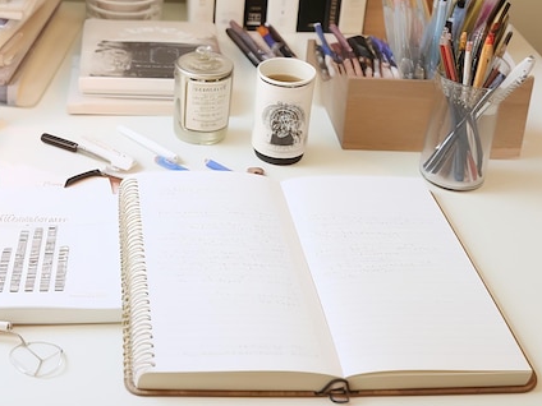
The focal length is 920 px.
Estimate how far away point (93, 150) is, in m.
0.988
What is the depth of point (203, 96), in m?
1.001
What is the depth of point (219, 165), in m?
0.965
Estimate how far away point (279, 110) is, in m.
0.969
